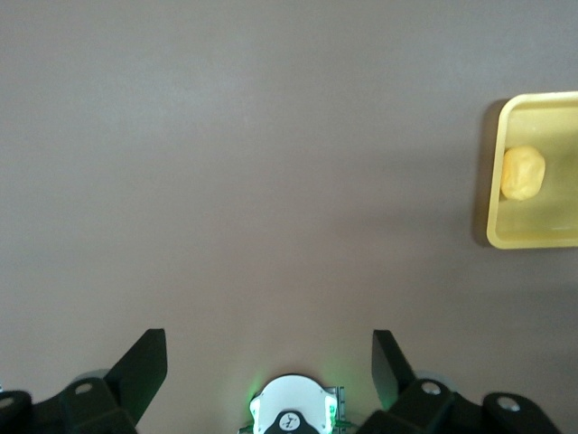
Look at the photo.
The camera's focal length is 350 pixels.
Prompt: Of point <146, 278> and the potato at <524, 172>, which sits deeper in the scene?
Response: point <146, 278>

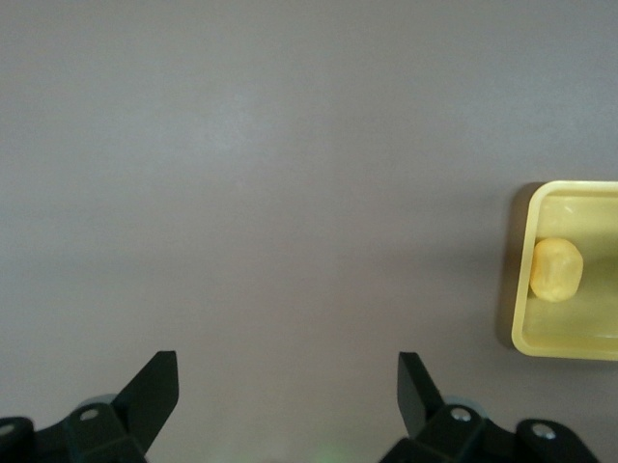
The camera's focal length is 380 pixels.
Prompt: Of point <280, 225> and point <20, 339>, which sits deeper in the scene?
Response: point <20, 339>

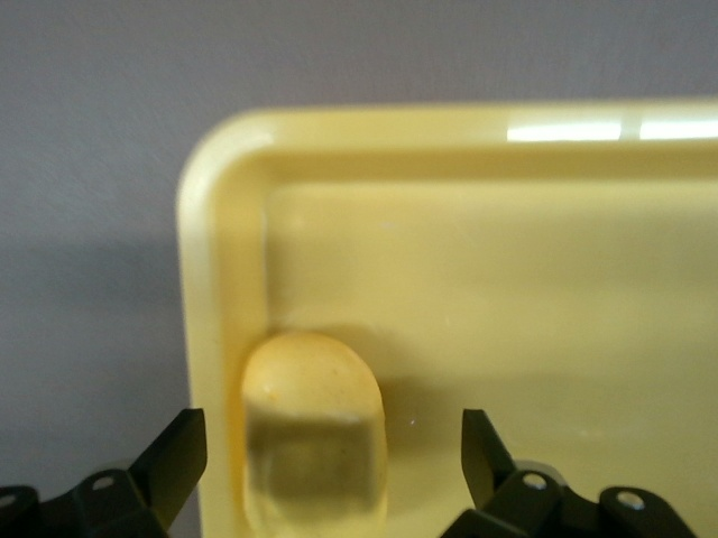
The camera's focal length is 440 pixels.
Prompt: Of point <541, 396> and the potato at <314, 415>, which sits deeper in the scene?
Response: point <541, 396>

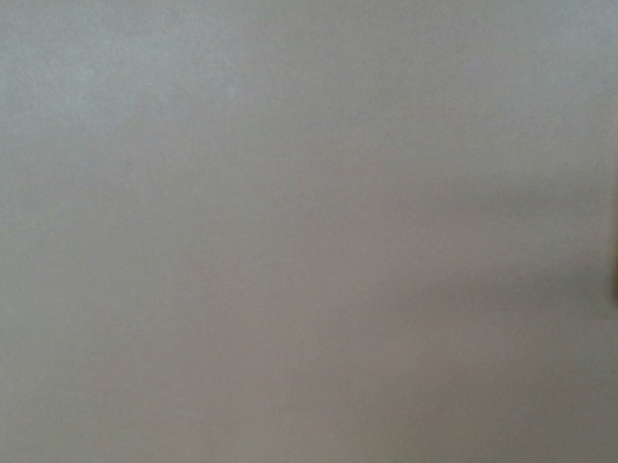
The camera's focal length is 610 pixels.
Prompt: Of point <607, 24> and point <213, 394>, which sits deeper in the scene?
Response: point <213, 394>

